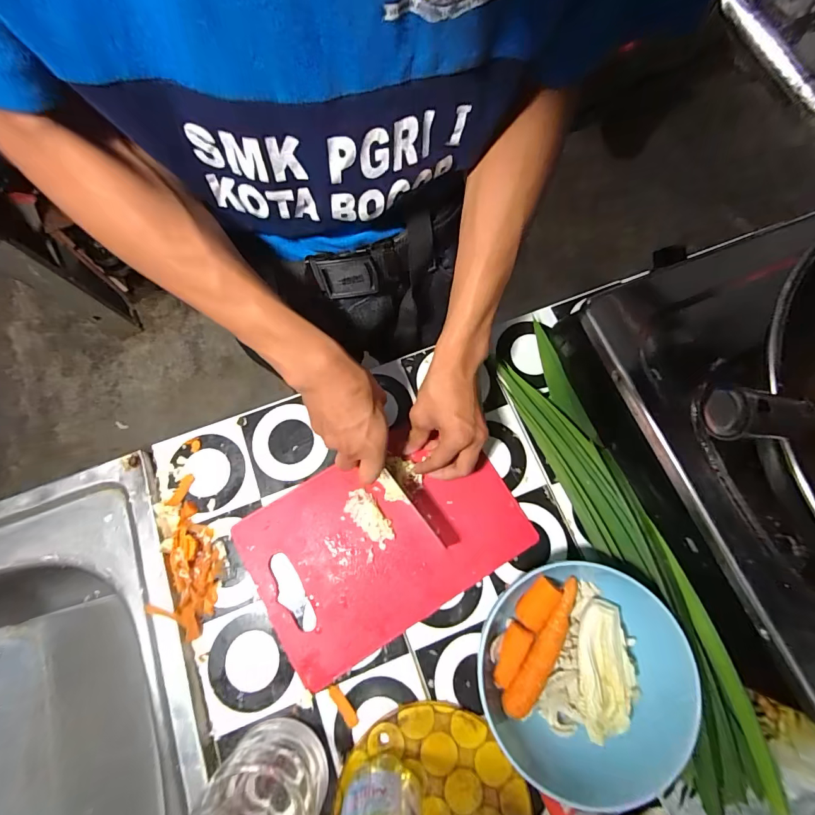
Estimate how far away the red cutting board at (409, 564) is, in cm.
41.9
